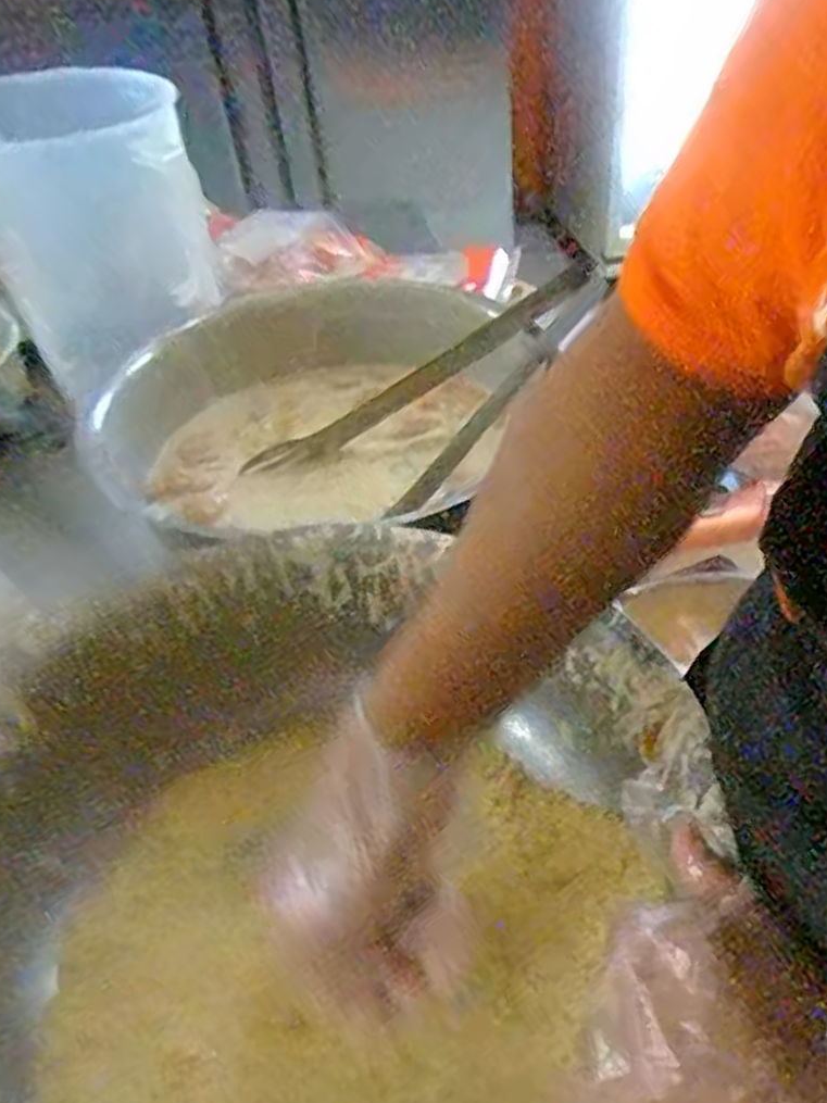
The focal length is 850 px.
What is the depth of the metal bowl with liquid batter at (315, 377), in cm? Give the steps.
Edge pixels: (81, 426), (520, 366)
True span ≈ 36.9 cm
Span in pixels = sqrt((520 - 81)^2 + (426 - 366)^2) = 443 px
Depth = focal length * true span / span in pixels = 850 * 36.9 / 443 = 70.8 cm
